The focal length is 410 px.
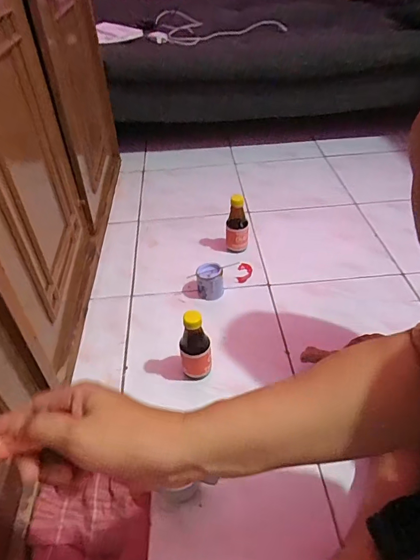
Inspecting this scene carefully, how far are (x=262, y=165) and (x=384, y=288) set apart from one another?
64.6 centimetres

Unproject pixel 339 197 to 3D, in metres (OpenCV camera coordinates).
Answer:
(0.376, -0.239, 1.181)

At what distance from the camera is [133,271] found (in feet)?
3.238

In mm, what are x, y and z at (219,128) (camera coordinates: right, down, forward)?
(35, -531, 1427)

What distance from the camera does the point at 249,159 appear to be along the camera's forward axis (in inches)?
55.61

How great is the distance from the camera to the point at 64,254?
2.564 feet

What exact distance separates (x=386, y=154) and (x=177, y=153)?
0.721m

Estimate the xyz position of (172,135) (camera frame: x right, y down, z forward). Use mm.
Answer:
(-133, -508, 1438)

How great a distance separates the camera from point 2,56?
2.106ft

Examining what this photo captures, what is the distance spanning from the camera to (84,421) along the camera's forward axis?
0.919ft

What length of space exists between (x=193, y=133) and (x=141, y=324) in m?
0.846

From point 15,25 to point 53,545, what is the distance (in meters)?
0.766

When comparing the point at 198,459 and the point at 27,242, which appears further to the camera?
the point at 27,242

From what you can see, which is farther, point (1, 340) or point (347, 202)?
point (347, 202)

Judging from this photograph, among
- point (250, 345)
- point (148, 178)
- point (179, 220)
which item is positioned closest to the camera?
point (250, 345)

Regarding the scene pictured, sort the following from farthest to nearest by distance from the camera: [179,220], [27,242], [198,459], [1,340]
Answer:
[179,220] → [27,242] → [1,340] → [198,459]

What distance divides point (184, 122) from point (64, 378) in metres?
0.992

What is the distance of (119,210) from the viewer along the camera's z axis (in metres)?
1.220

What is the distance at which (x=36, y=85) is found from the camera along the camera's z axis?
75.2cm

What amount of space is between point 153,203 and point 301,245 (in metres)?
0.425

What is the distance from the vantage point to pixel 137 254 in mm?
1022

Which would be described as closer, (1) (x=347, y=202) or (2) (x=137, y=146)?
(1) (x=347, y=202)

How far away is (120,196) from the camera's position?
1.262 metres
